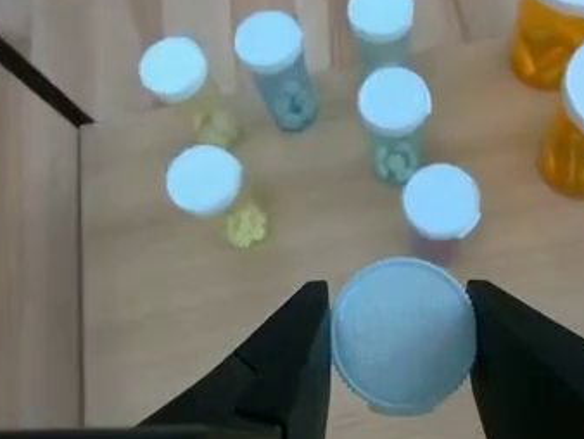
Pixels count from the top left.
The small bottle @ [266, 35] stays where it is. Does the pale blue-capped bottle @ [393, 95] need to be moved left or right to reach it?
Left.
Fingers open to 4 centimeters. Is the small bottle @ [266, 35] too wide for them?
No.
